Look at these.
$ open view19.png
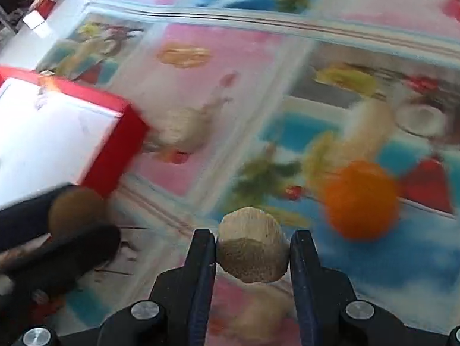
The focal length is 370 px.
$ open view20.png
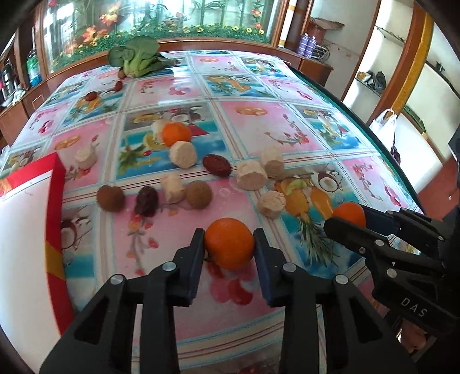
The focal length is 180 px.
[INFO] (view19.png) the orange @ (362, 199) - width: 3 centimetres
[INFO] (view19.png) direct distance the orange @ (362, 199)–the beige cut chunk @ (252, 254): 5 centimetres
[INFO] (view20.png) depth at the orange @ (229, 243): 10 centimetres
